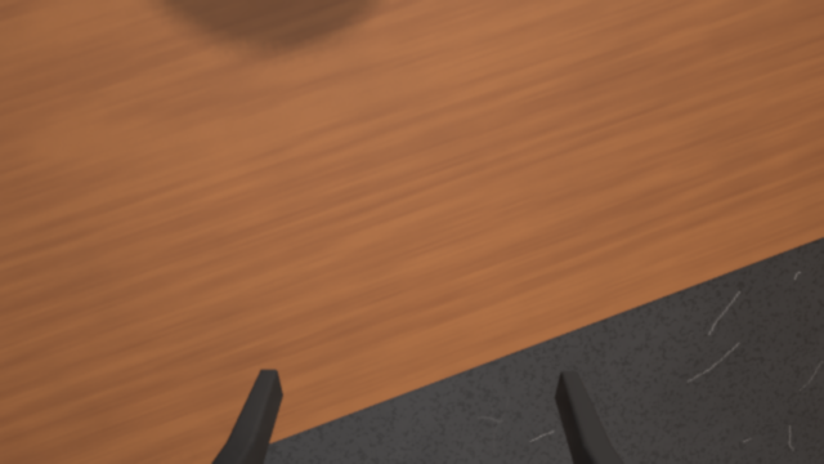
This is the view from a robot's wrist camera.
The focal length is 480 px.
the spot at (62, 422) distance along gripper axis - 25mm
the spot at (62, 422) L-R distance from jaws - 127mm to the left
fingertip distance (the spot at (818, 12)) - 193mm
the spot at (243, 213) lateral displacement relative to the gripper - 58mm to the left
